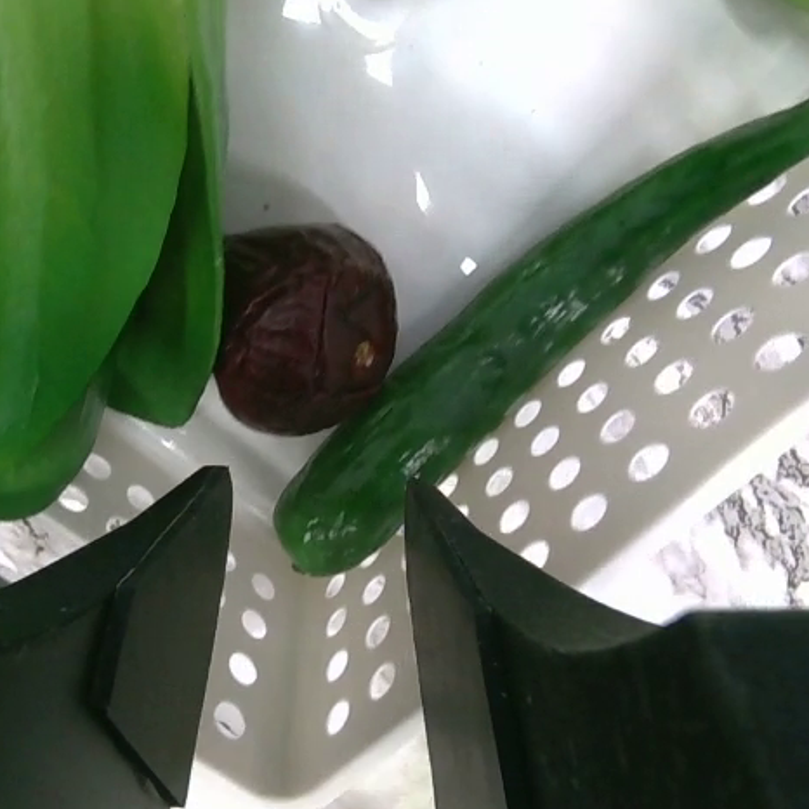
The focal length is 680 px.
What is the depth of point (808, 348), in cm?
11.7
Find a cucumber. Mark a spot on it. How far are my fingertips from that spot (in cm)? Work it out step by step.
Where the fingertips would meet: pixel (312, 495), depth ≈ 14.9 cm
Cucumber: pixel (563, 316), depth ≈ 16.3 cm
Ahead = object depth - fingertip depth = 16.3 - 14.9 = 1.4 cm
Right of the fingertips ≈ 6.0 cm
Down from the fingertips ≈ -4.1 cm
Total distance = sqrt(ahead^2 + right^2 + down^2) = sqrt(1.4^2 + 6.0^2 + (-4.1)^2) = 7.4 cm
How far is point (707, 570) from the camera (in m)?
0.22
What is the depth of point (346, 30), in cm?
16.2
